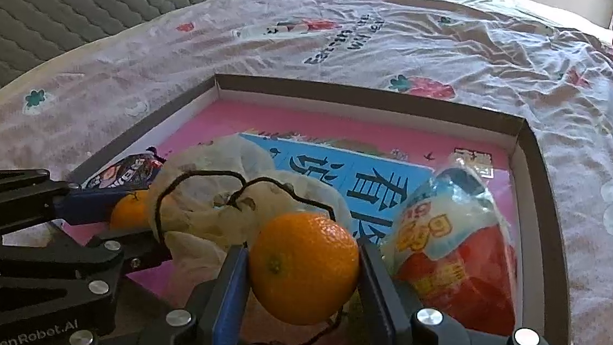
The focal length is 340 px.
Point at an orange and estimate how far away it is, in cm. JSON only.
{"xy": [303, 259], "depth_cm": 10.2}
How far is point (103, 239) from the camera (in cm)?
11.6
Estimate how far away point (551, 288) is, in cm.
11.8
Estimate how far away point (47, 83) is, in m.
0.427
